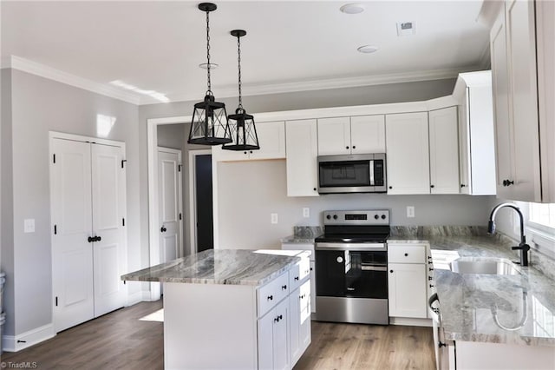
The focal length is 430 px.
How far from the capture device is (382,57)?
4113 millimetres

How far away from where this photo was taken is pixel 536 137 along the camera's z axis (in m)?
1.54

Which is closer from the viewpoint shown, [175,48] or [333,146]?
[175,48]

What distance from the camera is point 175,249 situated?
20.8ft

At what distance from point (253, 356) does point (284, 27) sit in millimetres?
2371

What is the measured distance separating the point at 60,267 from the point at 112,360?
4.10 feet

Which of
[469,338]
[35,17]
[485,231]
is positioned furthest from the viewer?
[485,231]

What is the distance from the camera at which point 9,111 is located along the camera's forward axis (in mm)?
3898

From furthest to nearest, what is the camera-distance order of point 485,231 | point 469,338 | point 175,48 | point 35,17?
point 485,231
point 175,48
point 35,17
point 469,338

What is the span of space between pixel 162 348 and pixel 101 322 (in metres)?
1.24

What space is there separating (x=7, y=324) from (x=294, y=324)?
264 cm

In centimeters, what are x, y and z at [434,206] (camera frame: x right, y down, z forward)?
(168, 23, 463)

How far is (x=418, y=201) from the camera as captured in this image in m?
4.67

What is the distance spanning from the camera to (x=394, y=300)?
424cm

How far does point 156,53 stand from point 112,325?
285 centimetres

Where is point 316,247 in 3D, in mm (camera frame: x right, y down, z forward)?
(398, 649, 4441)

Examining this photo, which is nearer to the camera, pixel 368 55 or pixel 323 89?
pixel 368 55

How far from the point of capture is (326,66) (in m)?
4.37

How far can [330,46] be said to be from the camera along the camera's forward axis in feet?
12.4

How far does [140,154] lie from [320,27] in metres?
3.19

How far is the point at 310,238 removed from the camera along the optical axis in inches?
188

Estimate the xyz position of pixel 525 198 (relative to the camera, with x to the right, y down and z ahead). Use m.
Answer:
(0.97, 0.05, 1.68)
